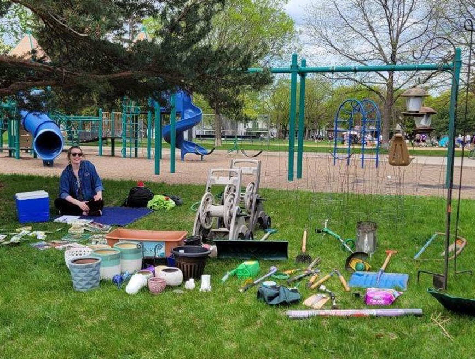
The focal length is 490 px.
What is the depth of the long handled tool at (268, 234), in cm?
596.9
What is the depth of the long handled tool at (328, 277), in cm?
421.1
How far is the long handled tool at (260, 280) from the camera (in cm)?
421.3
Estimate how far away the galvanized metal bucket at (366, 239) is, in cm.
512.9
